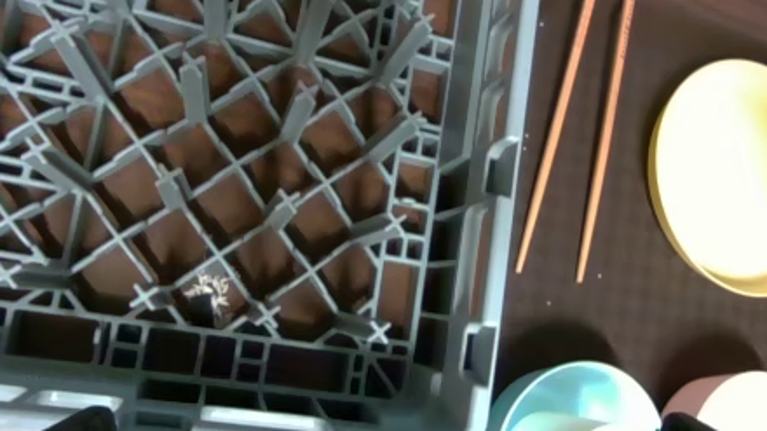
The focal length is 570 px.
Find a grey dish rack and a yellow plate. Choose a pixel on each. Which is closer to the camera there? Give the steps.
Grey dish rack: pixel (18, 311), depth: about 29.5 cm
Yellow plate: pixel (741, 166), depth: about 45.1 cm
Comparison: 29.5 < 45.1
Closer to the camera: grey dish rack
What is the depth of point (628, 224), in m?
0.42
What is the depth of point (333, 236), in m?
0.35
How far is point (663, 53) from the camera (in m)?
0.44
